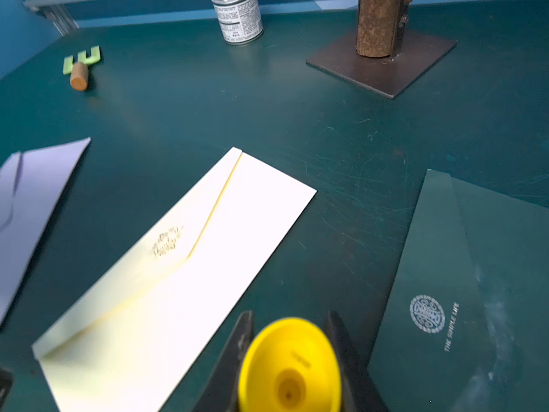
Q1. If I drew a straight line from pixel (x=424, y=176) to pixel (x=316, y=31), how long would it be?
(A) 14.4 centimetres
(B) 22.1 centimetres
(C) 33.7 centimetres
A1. C

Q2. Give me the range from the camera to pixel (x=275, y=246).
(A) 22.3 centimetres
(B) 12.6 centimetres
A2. A

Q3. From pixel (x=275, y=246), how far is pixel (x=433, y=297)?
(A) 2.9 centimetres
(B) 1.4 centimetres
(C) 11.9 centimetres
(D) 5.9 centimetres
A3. C

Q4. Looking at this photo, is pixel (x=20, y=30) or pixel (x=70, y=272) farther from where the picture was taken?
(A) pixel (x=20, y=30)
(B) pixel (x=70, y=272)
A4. A

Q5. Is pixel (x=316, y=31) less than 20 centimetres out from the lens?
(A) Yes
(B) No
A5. B

